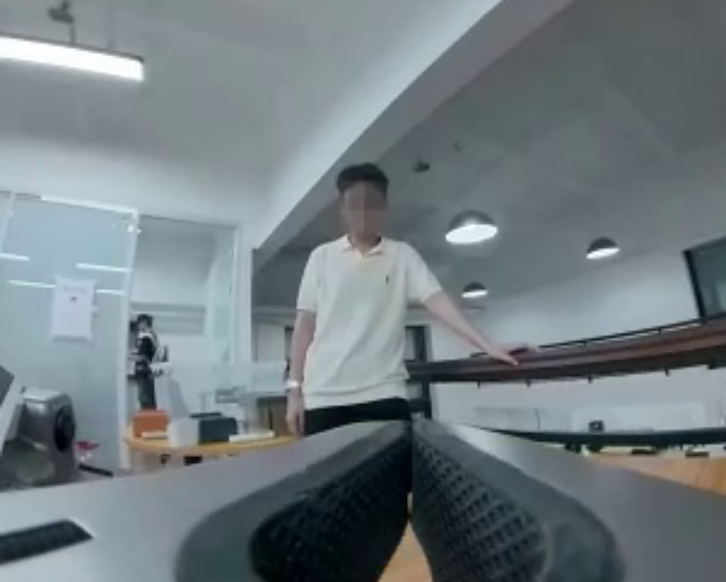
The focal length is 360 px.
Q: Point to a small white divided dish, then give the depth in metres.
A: I can't answer that: there isn't a small white divided dish in the photo.
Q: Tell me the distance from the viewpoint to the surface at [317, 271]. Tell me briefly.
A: Estimated at 1.46m.
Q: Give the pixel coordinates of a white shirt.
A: [367, 307]
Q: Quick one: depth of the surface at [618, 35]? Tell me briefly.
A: 2.37m or so.
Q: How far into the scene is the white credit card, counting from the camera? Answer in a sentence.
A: I don't see the white credit card anywhere in the frame.
